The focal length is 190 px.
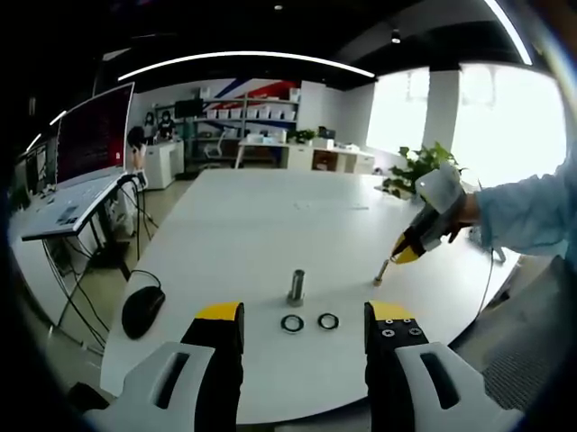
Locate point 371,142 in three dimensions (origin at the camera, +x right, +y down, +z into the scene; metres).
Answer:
(1.633, -1.775, 3.953)

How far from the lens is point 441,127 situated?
6.733 feet

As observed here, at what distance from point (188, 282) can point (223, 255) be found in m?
0.106

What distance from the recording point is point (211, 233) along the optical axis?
458 mm

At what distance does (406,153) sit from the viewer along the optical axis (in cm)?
88.7

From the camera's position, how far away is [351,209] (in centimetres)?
70.6

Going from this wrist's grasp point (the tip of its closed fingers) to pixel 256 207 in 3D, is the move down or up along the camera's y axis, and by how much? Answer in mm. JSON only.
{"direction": "up", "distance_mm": 90}

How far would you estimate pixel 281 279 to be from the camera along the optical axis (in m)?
0.352

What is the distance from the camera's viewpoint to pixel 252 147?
4.420 metres

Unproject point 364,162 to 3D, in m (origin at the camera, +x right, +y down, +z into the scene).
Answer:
(1.145, -1.027, 3.211)

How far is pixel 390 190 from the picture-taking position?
0.889 m

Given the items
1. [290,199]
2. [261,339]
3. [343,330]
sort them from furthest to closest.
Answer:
[290,199] > [343,330] > [261,339]

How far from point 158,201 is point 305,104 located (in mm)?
4670

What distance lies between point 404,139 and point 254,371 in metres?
3.823

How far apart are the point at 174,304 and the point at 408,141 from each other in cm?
374.8

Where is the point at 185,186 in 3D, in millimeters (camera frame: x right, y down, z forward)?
(-2111, -591, 2973)

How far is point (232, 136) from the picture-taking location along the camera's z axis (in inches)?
181.27

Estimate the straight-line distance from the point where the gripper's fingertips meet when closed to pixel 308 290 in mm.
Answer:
226

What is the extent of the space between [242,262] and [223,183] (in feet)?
1.885

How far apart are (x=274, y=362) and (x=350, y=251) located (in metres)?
0.321

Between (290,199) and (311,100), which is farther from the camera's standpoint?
(311,100)

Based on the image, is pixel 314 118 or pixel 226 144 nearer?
pixel 226 144

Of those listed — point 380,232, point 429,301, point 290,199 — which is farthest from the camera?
point 290,199

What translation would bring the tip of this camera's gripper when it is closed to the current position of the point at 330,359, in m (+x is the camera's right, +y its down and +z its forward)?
(0.043, 0.146, 0.088)

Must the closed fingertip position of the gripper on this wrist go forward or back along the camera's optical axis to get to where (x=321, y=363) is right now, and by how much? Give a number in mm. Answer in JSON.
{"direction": "forward", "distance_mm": 82}

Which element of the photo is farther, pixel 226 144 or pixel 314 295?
pixel 226 144

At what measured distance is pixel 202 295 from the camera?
11.17 inches
